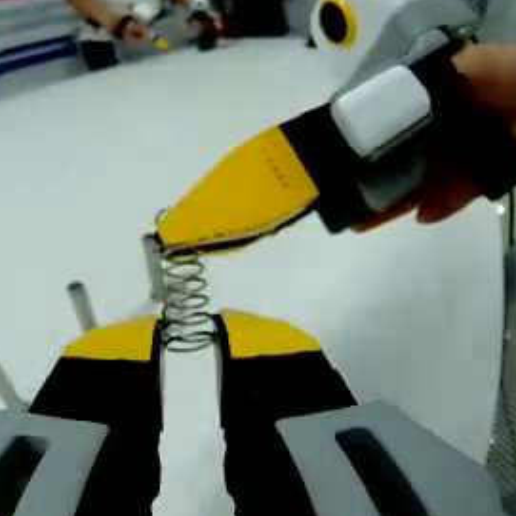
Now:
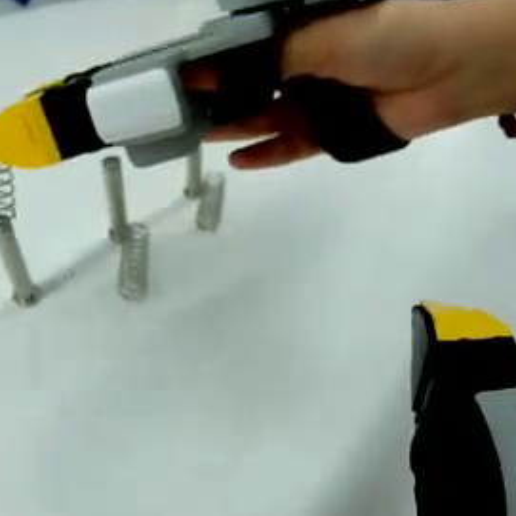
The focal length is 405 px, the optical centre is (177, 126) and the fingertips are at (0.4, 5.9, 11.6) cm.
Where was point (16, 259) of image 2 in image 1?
[3, 384]
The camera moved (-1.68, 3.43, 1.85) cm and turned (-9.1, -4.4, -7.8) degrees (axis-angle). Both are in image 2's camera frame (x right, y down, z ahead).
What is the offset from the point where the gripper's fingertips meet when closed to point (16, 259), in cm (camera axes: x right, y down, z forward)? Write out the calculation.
Match in image 1: (3, 384)
Lens distortion: too large to triangulate
Depth ≈ 18.8 cm
Right of the camera ≈ -8.3 cm
Down from the camera ≈ 6.9 cm
From the fingertips = (right, down, depth) − fingertips = (-8.3, 6.9, 18.8) − (0.4, 5.9, 11.6) = (-8.7, 1.0, 7.2) cm
Between the fingers? no
